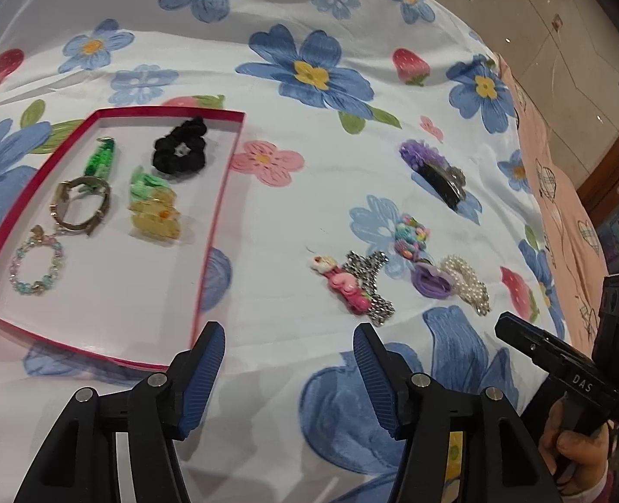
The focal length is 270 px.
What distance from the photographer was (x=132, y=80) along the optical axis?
0.29m

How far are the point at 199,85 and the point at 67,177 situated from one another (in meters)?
0.24

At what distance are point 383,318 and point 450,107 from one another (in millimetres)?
646

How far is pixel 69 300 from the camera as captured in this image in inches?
5.34

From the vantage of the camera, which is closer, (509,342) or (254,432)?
(254,432)

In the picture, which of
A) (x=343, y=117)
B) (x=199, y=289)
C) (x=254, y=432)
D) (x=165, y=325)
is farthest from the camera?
(x=343, y=117)

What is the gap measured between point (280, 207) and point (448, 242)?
219 millimetres

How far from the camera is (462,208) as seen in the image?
0.38 m

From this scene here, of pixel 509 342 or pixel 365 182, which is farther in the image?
pixel 365 182

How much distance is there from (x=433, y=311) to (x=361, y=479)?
15.2 cm

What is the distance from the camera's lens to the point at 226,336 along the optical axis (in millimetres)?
163

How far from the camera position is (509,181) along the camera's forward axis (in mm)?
538

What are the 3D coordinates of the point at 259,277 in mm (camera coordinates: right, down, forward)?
(-38, 20, 198)

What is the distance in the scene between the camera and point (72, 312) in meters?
0.13

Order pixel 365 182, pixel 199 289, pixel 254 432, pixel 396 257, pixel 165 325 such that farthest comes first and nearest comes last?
pixel 365 182 > pixel 396 257 > pixel 199 289 > pixel 165 325 > pixel 254 432

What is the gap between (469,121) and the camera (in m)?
0.57

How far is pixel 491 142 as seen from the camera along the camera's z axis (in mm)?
569

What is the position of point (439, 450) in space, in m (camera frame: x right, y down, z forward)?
(0.033, 0.048, 0.046)

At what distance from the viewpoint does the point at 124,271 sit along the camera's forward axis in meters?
0.17

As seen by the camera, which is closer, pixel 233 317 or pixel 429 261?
pixel 233 317

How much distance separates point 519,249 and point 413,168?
0.972ft

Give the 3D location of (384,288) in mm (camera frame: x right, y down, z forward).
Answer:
(69, 33, 236)

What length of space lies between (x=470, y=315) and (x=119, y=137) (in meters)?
0.45
